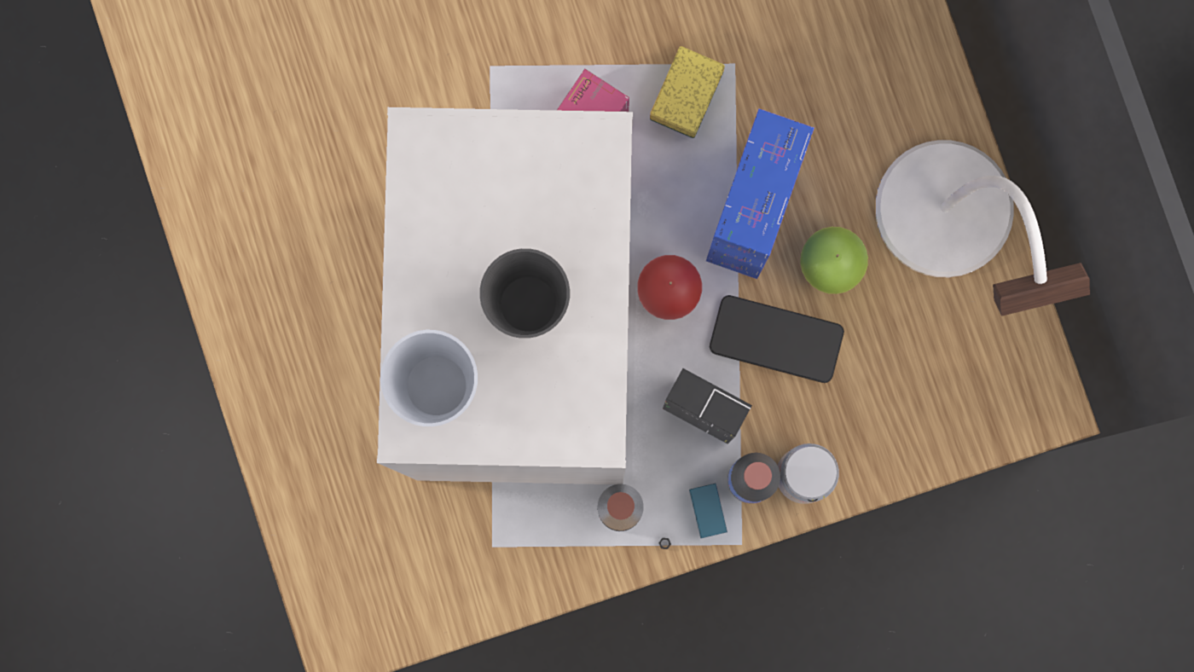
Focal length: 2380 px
Give me the depth of point (799, 484). Measure in m.
=> 2.66 meters
How far is the block at (708, 511) from me, looking through this camera? Measure in m.
=> 2.73 meters
Can you tell how far the sponge at (686, 92) is from the camera? Measure in m.
=> 2.76 meters
